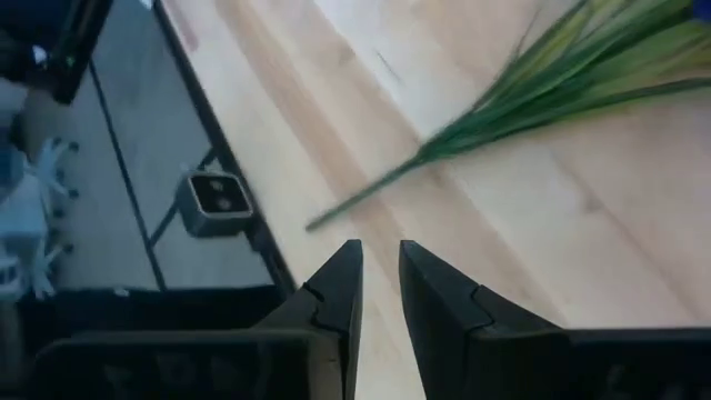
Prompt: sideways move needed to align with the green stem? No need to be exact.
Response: From here, 25 millimetres to the right.

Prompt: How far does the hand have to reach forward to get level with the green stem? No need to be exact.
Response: Looks like 107 millimetres.

